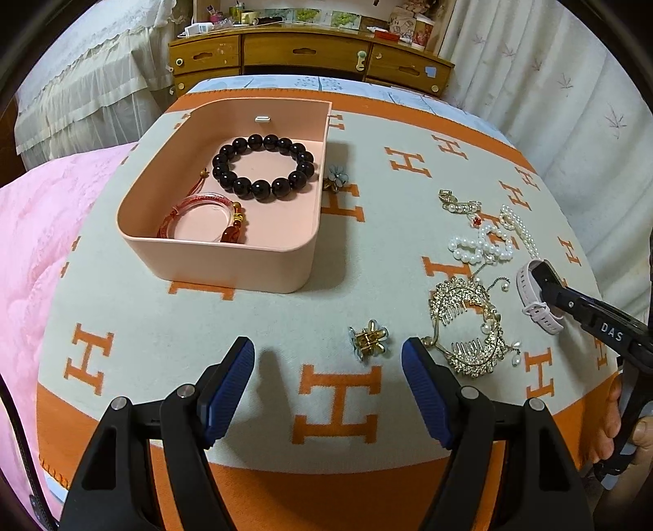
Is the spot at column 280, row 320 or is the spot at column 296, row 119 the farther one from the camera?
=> spot at column 296, row 119
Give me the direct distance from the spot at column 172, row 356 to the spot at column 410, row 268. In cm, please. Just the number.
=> 16.7
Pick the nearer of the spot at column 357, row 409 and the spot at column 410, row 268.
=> spot at column 357, row 409
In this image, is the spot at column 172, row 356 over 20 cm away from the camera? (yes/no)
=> No
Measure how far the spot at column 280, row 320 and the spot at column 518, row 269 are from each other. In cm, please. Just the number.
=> 22.0
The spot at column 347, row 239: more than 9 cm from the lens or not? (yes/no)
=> Yes
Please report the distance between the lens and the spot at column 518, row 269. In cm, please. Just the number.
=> 19.0
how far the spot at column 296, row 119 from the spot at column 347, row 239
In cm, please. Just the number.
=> 14.0
